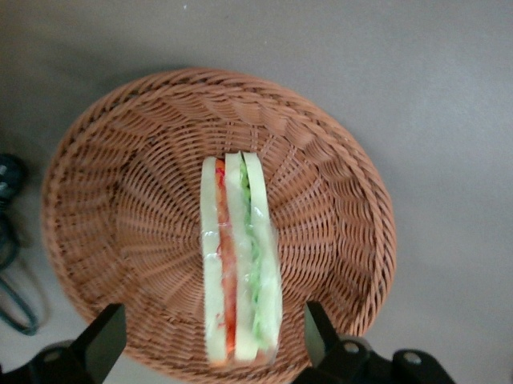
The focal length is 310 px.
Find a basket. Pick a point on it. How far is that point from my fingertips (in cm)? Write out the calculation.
Where the fingertips would meet: pixel (235, 295), depth ≈ 16.3 cm
Basket: pixel (120, 208), depth ≈ 29.5 cm
Forward = object depth − fingertip depth = 29.5 − 16.3 = 13.2 cm
Right of the fingertips ≈ -11.9 cm
Down from the fingertips ≈ -4.1 cm
Straight-line distance = √(forward² + right² + down²) = √(13.2² + (-11.9)² + (-4.1)²) = 18.2 cm
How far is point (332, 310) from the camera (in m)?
0.286
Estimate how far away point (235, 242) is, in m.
0.212
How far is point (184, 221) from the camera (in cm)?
29.2
